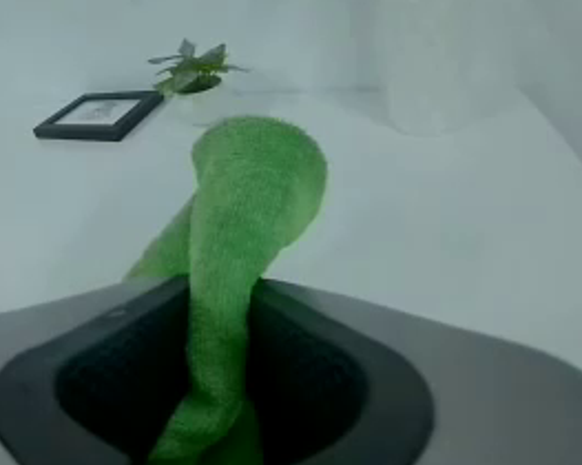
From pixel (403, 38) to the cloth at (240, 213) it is 0.222m.
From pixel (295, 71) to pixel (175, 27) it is 0.160m.
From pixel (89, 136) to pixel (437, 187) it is 0.368m.
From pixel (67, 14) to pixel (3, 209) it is 0.297m.
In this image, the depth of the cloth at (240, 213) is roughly 0.102m.
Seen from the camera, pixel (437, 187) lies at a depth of 0.250m.
